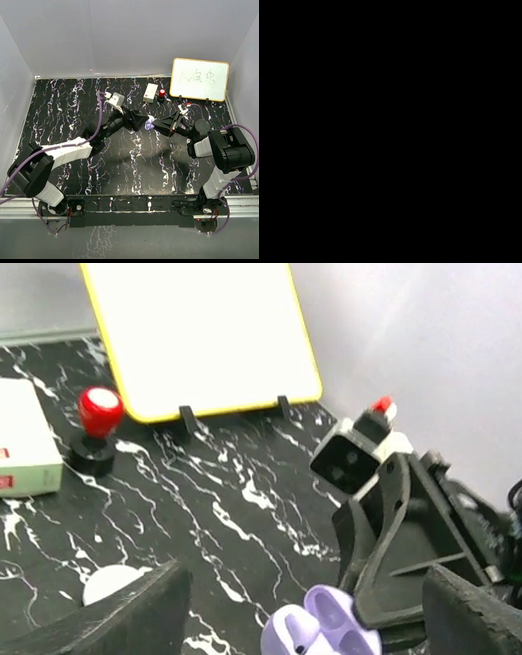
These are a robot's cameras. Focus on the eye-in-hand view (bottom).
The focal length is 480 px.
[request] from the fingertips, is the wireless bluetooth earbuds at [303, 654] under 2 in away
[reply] no
